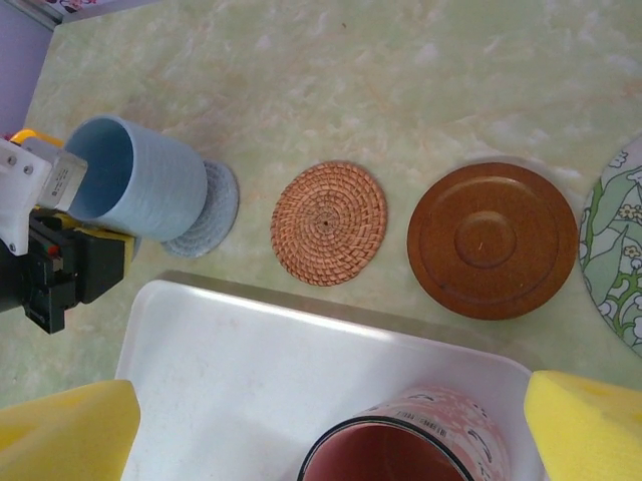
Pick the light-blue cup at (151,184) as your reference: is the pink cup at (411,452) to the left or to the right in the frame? right
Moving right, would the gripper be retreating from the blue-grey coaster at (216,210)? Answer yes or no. yes
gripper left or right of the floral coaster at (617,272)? left
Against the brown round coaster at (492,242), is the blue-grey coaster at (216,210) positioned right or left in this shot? left
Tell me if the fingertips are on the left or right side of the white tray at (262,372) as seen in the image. right
